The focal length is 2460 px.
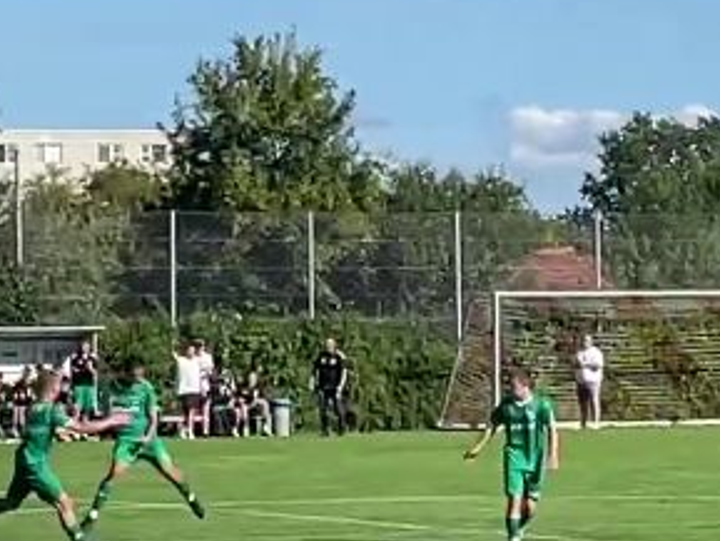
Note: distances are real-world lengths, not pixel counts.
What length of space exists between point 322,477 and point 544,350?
827 inches

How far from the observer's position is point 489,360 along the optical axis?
54.4m

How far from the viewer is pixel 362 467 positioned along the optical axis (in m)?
36.9

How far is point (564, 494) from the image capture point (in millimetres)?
30232

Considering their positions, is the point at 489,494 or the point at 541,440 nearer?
the point at 541,440

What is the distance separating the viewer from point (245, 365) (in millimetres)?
52739

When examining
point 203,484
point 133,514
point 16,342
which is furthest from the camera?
point 16,342

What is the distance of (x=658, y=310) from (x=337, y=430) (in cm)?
834

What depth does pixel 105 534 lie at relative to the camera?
2448 centimetres

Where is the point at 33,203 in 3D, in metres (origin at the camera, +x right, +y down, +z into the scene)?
(-7.41, -1.53, 55.64)

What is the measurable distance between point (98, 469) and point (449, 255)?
2177 cm

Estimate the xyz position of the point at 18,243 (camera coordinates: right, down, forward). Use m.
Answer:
(-7.45, -0.60, 53.48)

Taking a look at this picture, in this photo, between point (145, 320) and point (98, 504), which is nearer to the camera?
point (98, 504)

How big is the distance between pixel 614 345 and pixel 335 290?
246 inches

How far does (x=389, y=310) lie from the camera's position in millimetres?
55168

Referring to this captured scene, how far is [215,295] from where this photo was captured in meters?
54.4

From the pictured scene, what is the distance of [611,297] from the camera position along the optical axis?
2170 inches

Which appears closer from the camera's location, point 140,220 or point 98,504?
point 98,504

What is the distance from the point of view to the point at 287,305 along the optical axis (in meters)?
54.6

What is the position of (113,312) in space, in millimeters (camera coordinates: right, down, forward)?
(-5359, 924, 53411)

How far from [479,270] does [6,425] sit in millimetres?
13042

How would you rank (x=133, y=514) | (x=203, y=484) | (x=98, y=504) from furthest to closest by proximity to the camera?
(x=203, y=484) → (x=133, y=514) → (x=98, y=504)

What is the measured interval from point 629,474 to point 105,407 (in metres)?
17.7
